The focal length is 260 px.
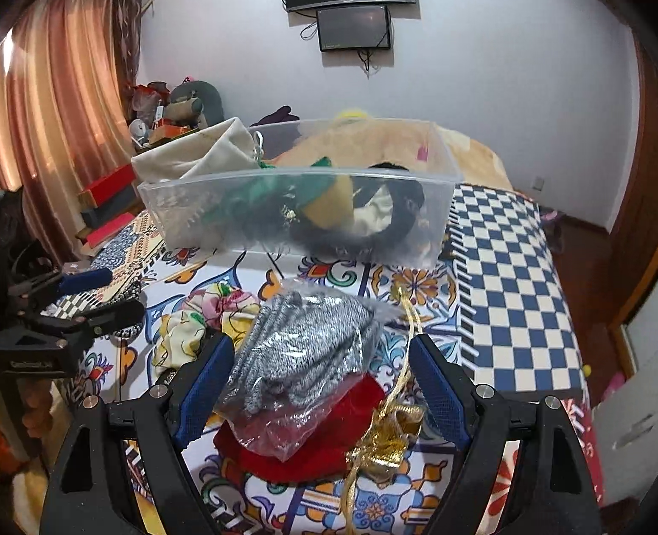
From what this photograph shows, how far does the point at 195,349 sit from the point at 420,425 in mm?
123

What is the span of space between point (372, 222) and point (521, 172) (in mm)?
1764

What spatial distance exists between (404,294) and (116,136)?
200.2 cm

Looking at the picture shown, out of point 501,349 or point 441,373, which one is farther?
point 501,349

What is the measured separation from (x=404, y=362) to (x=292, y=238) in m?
0.116

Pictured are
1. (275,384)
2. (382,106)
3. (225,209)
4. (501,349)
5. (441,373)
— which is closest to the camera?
(441,373)

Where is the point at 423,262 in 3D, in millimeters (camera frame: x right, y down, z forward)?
(66, -4, 176)

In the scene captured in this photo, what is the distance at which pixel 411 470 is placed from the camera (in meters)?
0.090

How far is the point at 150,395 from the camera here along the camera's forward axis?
0.196ft

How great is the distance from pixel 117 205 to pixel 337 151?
1.128 m

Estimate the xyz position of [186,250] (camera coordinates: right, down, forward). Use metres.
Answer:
(-0.142, -0.018, 0.234)

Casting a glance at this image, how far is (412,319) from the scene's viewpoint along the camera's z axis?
151mm

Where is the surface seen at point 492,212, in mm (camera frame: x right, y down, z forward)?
(169, -57, 228)

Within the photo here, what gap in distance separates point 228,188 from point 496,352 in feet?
0.669

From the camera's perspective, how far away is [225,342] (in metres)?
0.095

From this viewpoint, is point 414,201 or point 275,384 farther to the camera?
point 414,201

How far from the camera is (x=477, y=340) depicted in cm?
13.6

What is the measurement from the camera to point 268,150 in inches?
11.97

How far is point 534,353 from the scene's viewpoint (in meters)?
0.120

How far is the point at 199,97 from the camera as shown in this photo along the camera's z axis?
133.7 centimetres

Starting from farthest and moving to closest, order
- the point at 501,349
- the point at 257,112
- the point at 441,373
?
the point at 257,112 → the point at 501,349 → the point at 441,373

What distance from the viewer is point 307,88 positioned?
1338mm

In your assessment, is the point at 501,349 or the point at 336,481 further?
the point at 501,349
